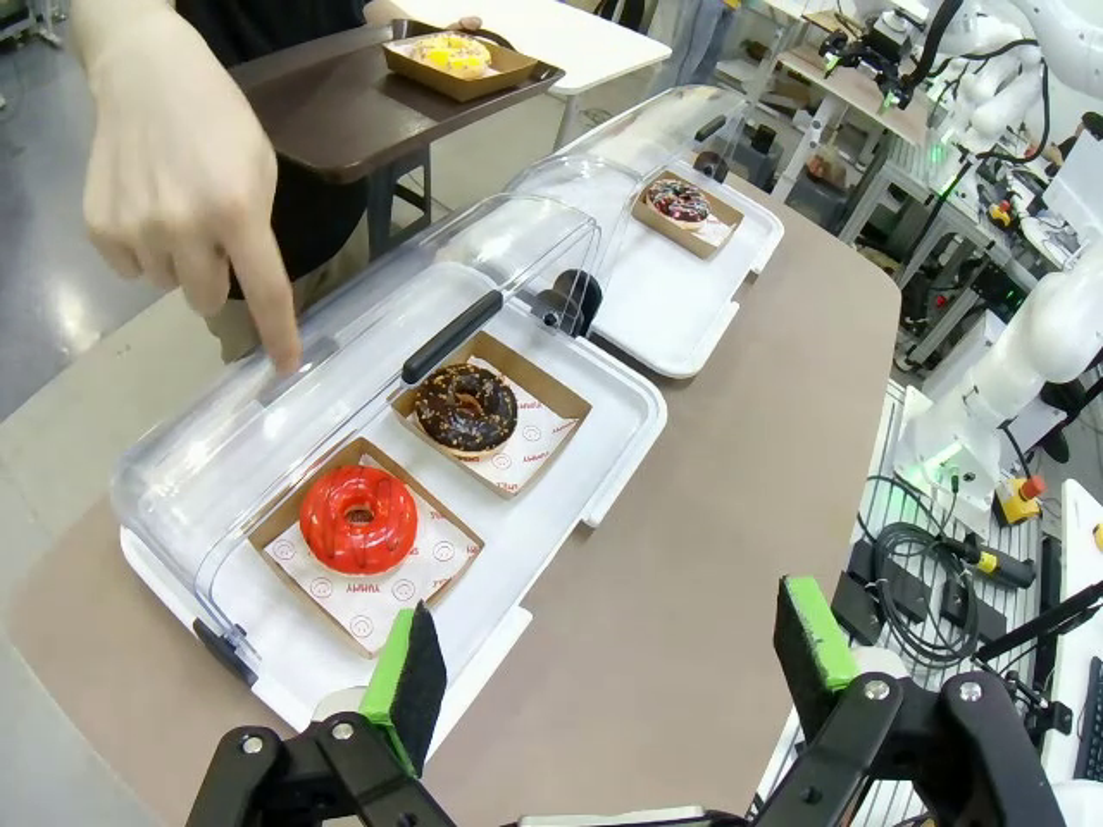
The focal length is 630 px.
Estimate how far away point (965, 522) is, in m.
1.026
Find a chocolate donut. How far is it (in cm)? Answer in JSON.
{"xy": [466, 405], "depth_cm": 59.1}
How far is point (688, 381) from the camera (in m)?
0.800
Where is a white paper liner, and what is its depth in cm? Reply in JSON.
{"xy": [362, 602], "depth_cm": 45.9}
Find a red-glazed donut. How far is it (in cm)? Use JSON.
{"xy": [357, 516], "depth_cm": 49.1}
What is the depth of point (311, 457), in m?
0.521
